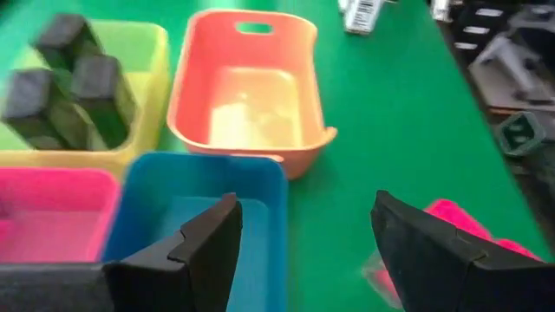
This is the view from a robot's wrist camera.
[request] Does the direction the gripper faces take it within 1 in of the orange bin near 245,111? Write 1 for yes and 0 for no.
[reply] 0
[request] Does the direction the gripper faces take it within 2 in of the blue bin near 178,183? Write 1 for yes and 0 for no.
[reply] 0
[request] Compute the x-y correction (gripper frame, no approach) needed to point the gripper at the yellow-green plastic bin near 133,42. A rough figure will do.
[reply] left 19 cm, up 7 cm
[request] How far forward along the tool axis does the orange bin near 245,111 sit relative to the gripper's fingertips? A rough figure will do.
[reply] ~26 cm
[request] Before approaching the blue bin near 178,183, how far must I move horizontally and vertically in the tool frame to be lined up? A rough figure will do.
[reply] left 11 cm, down 6 cm
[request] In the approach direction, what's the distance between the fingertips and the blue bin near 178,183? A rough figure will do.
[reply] ~14 cm
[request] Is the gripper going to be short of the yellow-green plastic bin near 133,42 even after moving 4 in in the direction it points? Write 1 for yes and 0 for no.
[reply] 1
